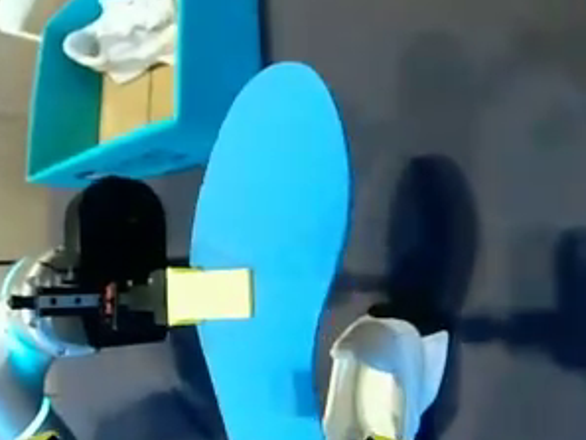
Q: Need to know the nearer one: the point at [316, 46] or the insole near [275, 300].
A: the insole near [275, 300]
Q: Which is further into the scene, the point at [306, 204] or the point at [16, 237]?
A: the point at [16, 237]
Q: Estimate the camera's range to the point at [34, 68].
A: roughly 156.1 cm
